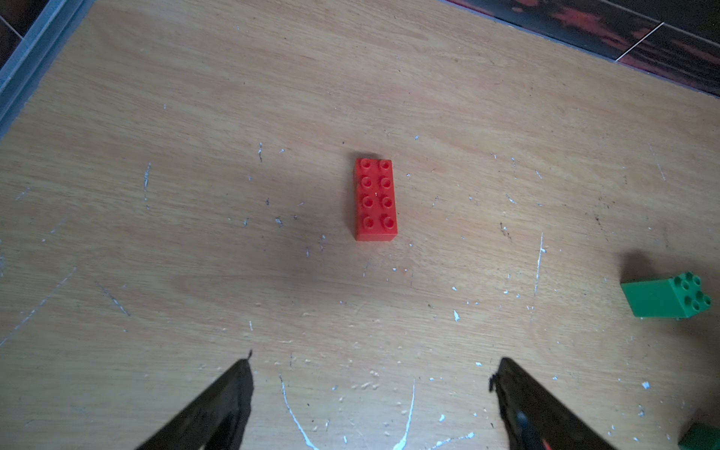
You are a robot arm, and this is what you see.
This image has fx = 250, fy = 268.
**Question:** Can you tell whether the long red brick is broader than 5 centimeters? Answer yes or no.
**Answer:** No

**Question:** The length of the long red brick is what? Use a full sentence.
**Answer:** The maximum extent of the long red brick is roughly 6.7 centimeters.

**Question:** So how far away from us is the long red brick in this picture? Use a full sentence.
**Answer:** Looking through the camera, the long red brick is about 20.9 centimeters away.

